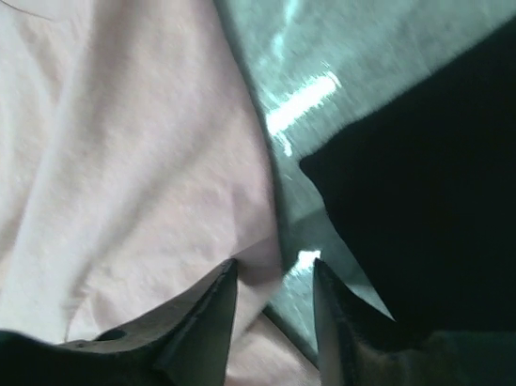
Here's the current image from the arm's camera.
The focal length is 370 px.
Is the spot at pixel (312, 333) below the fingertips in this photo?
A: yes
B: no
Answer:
A
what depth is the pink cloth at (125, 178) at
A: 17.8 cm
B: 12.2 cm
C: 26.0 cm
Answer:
A
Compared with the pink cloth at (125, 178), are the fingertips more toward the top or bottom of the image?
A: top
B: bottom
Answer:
B
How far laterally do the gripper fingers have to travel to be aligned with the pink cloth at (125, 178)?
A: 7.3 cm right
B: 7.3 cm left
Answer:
B
